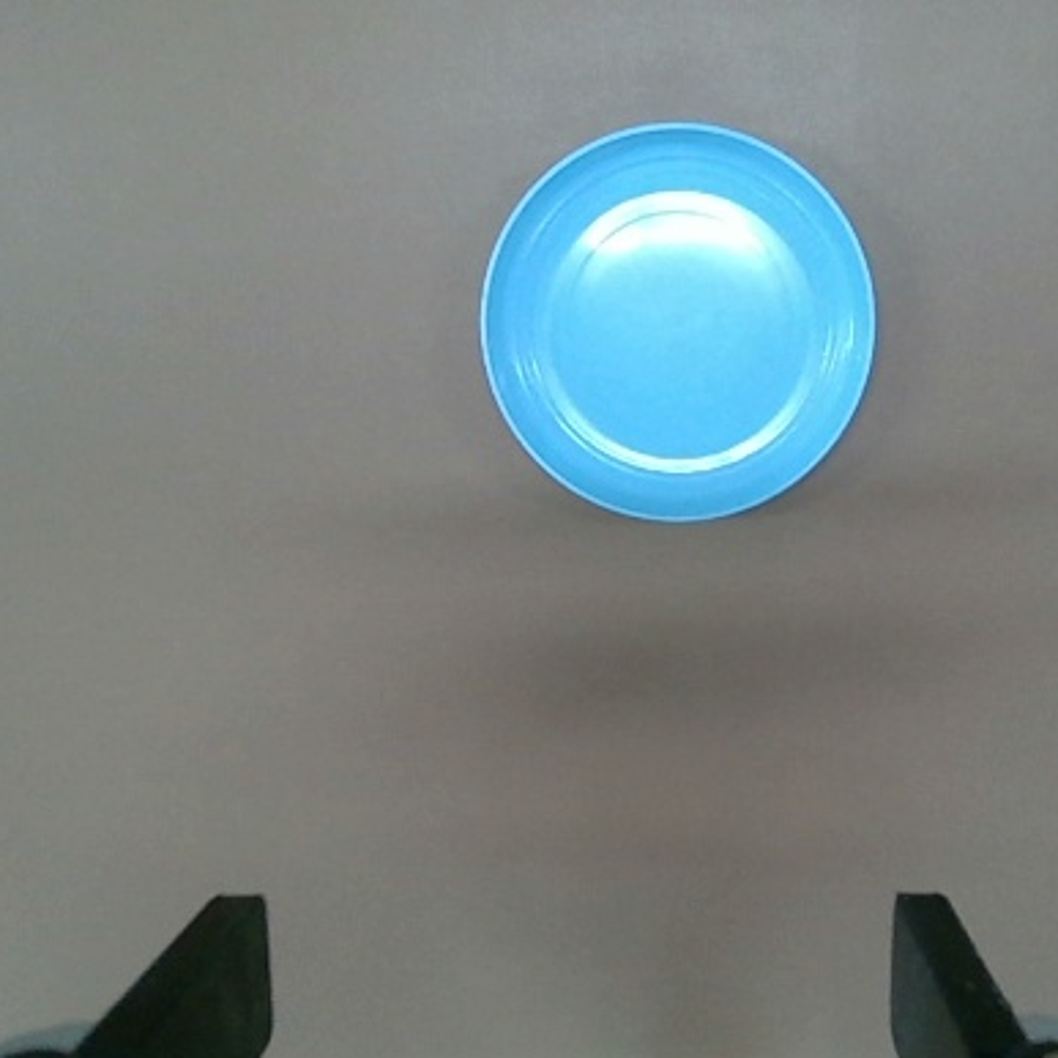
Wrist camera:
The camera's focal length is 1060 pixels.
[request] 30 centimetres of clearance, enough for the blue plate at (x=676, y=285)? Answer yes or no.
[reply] Yes.
